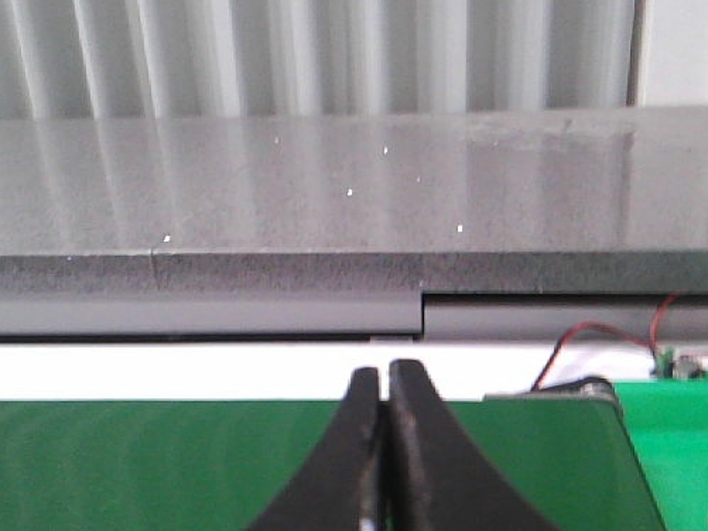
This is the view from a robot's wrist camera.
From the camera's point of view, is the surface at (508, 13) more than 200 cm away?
No
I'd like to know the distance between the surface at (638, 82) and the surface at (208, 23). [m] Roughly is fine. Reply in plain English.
Measured in 3D, the distance from the surface at (638, 82) to the surface at (208, 23) is 0.65 m.
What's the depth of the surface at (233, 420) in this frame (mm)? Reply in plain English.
Relative to the camera, the surface at (233, 420) sits at a depth of 417 mm.
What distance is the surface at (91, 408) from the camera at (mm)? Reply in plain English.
The camera sees the surface at (91, 408) at a depth of 436 mm.
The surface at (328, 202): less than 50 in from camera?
Yes
